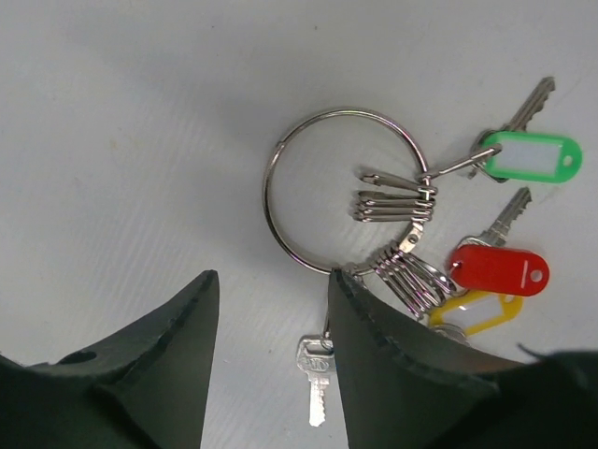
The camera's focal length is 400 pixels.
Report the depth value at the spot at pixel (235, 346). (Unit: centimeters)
21.8 centimeters

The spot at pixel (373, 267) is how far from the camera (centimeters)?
21.0 centimeters

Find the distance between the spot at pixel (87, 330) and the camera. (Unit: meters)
0.217 meters

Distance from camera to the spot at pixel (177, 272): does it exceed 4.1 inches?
Yes

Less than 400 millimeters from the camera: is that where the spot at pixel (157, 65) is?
Yes

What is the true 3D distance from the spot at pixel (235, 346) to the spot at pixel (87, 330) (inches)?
3.3 inches

